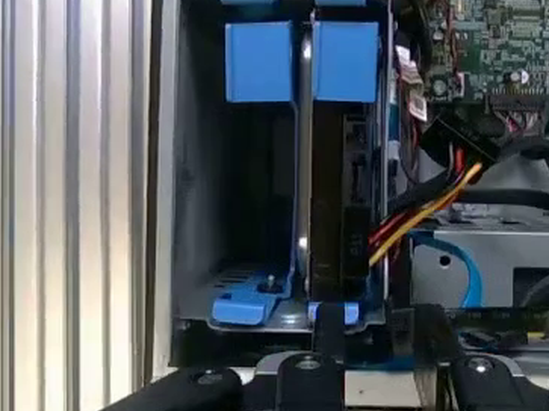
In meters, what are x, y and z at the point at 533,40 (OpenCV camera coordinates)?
(0.144, -0.092, 0.313)

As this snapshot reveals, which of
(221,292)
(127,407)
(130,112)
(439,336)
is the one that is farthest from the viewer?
(130,112)

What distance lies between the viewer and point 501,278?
24.7 centimetres

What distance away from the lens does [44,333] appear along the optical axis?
1.278 feet

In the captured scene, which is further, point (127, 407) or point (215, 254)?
point (215, 254)

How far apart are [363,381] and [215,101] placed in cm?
12.6

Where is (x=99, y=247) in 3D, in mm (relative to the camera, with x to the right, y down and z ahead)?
(-106, 25, 381)

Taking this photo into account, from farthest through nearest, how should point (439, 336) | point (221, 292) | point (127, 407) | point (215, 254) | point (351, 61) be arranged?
point (215, 254)
point (221, 292)
point (351, 61)
point (439, 336)
point (127, 407)

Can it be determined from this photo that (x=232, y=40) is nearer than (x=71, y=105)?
Yes

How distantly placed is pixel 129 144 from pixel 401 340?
0.239m

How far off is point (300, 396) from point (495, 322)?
0.300 ft

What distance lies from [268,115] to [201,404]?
245 millimetres

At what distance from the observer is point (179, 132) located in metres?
0.207

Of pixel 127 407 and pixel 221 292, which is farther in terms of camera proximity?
pixel 221 292

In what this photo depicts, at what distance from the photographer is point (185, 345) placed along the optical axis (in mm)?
203

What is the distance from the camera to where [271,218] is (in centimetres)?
34.3

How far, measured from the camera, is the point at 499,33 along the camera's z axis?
1.028 ft

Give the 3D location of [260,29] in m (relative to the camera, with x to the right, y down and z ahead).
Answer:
(-0.004, -0.058, 0.195)

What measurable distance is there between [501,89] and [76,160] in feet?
0.841

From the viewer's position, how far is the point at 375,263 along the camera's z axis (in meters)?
0.200

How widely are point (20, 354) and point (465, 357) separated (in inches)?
13.25

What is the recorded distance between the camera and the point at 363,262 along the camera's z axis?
196 mm

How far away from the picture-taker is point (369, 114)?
197 mm
